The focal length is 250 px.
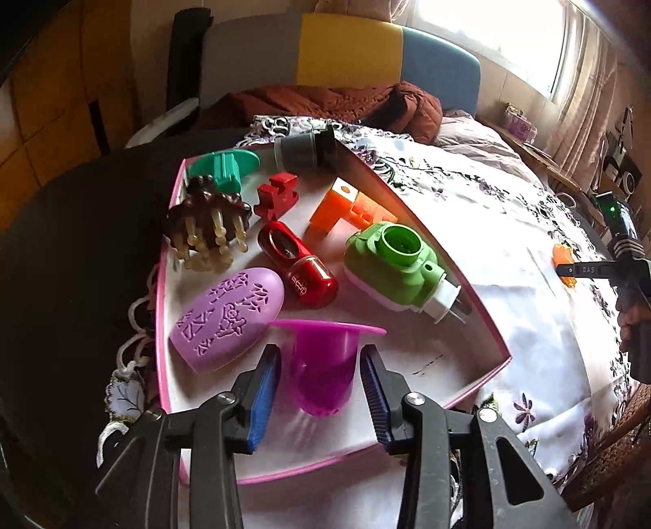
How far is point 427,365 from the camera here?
0.467 ft

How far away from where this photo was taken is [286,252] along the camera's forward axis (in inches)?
6.28

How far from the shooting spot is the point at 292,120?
0.343 metres

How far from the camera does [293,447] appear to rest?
11.0 cm

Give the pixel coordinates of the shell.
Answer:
(563, 260)

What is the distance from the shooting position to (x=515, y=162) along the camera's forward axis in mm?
500

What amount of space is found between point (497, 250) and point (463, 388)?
17.9 cm

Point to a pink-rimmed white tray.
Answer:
(467, 397)

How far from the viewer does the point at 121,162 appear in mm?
316

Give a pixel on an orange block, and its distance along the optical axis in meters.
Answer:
(345, 207), 0.181 meters

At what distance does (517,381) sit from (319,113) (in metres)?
0.703

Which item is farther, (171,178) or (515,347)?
(171,178)

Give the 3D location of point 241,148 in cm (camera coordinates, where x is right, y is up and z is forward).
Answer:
(-8.8, 15.5, 24.5)

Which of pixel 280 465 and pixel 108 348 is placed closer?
pixel 280 465

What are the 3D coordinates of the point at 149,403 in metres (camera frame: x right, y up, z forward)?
(-0.103, -0.072, 0.112)

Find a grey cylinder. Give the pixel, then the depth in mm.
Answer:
[305, 150], 234 mm

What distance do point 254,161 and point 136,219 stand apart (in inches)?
5.80

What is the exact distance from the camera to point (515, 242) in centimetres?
25.1

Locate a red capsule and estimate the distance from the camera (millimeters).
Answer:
[299, 262], 152 millimeters

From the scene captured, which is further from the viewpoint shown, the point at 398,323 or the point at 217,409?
the point at 398,323

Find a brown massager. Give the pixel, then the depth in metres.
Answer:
(212, 224), 0.142 metres

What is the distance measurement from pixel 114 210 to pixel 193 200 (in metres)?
0.210

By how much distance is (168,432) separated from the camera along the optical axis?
60 millimetres
